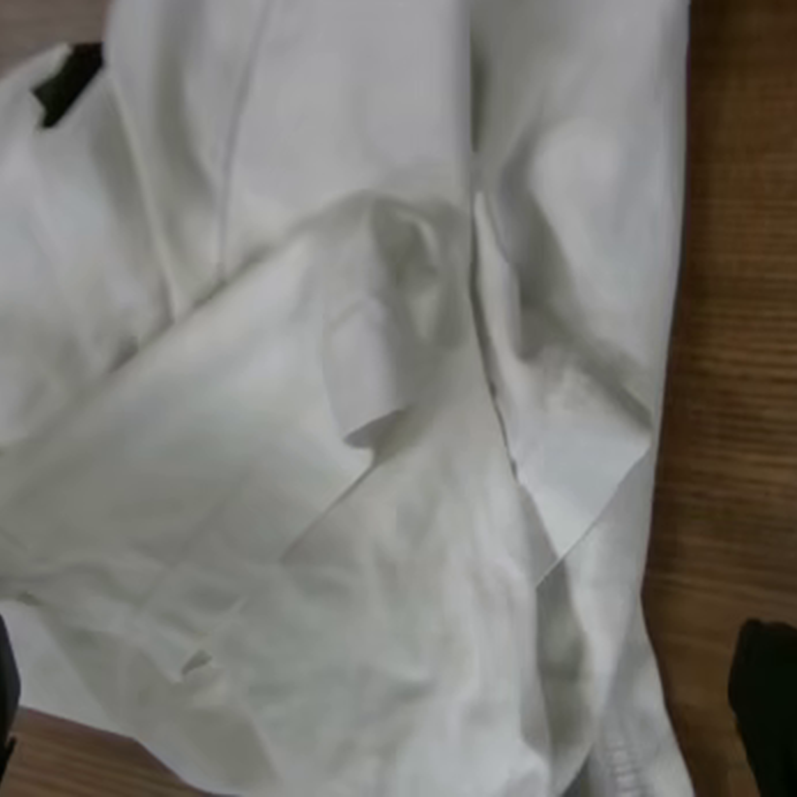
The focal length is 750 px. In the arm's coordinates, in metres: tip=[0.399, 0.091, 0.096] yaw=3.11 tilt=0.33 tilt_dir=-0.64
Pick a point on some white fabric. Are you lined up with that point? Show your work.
White fabric: pixel (173, 374)
Spot straight below the gripper: (485, 456)
Offset right in the image: about -0.080 m
Offset up in the image: about 0.013 m
Image right, in the arm's axes = (cos(yaw), sin(yaw)) = (cos(3.11), sin(3.11)) = (-1.000, 0.032)
Image up, in the arm's axes = (-sin(yaw), cos(yaw)) = (-0.032, -1.000)
Move = offset right * image right + offset up * image up = -0.080 * (-1.000, 0.032) + 0.013 * (-0.032, -1.000) = (0.080, -0.016) m
New position = tip + move = (0.399, 0.091) + (0.080, -0.016) = (0.479, 0.075) m
Length of the move = sqrt(0.080^2 + (-0.016)^2) = 0.082 m
Lined up (within 0.02 m)? 0.082 >= 0.02, so no
